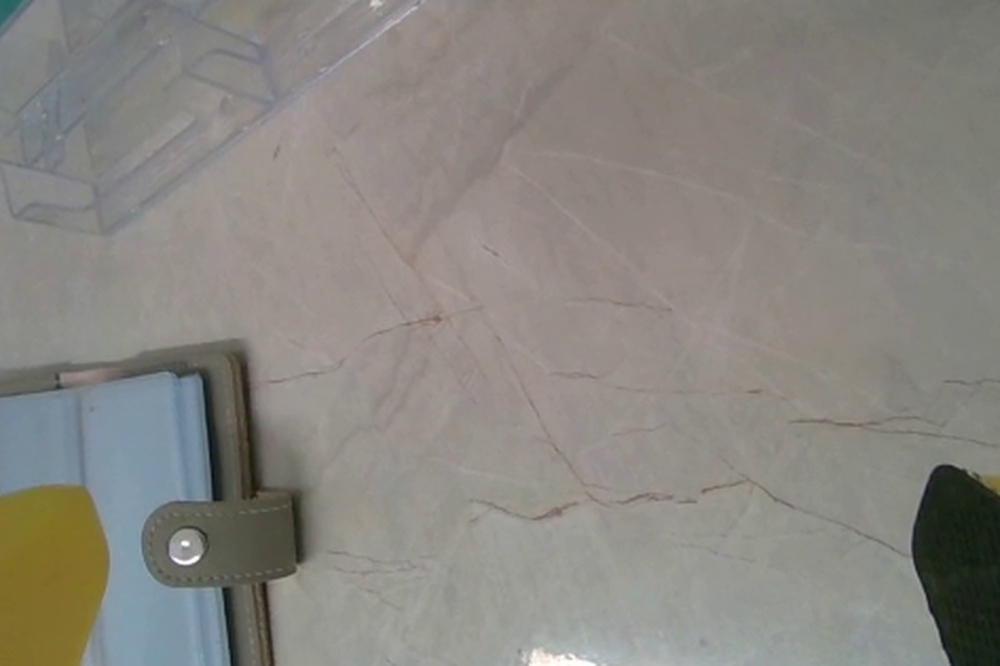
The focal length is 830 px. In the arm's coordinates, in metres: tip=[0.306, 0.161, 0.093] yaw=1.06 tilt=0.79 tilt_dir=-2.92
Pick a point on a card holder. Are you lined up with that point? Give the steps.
Card holder: pixel (231, 542)
Going straight down, the gripper lands at: (752, 424)
Offset right in the picture ≈ -0.132 m
Offset up in the picture ≈ -0.037 m
Picture right, in the arm's axes = (cos(yaw), sin(yaw)) = (cos(1.06), sin(1.06)) = (0.489, 0.872)
Picture up, in the arm's axes = (-sin(yaw), cos(yaw)) = (-0.872, 0.489)
Move = offset right · picture right + offset up · picture up = -0.132 · (0.489, 0.872) + (-0.037) · (-0.872, 0.489) = (-0.032, -0.133) m
Goal = tip + move = (0.306, 0.161) + (-0.032, -0.133) = (0.274, 0.028) m
Length of the move = √((-0.032)² + (-0.133)²) = 0.137 m
Lined up (within 0.02 m)? 0.137 ≥ 0.02, so no
